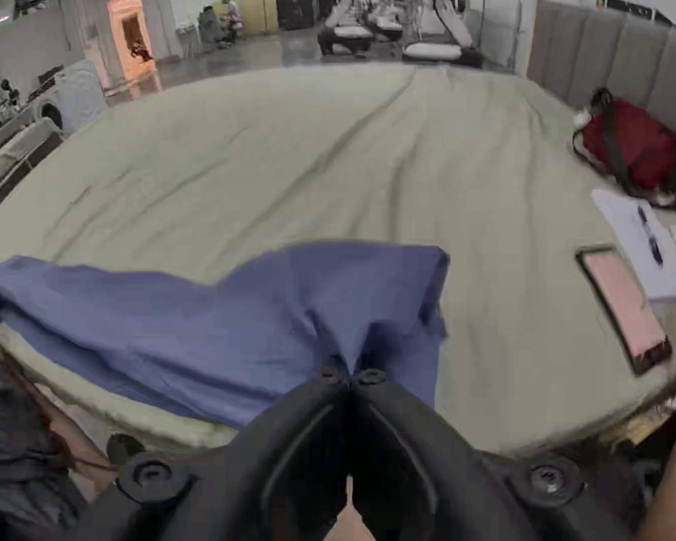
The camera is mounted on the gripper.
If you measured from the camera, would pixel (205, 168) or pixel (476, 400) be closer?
pixel (476, 400)

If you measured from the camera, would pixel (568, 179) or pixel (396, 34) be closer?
pixel (568, 179)

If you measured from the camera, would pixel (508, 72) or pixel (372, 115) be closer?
pixel (372, 115)

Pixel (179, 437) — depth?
16.3 cm

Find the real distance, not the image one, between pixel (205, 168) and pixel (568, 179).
60.5 cm

